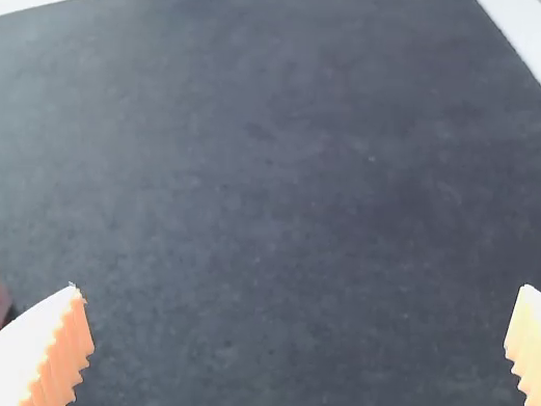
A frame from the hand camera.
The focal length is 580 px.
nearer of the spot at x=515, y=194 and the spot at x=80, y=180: The spot at x=515, y=194
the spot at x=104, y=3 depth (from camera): 82.6 cm
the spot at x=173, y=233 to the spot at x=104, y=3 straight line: 59.5 cm
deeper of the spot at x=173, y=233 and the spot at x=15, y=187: The spot at x=15, y=187
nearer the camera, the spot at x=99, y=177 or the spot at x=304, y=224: The spot at x=304, y=224
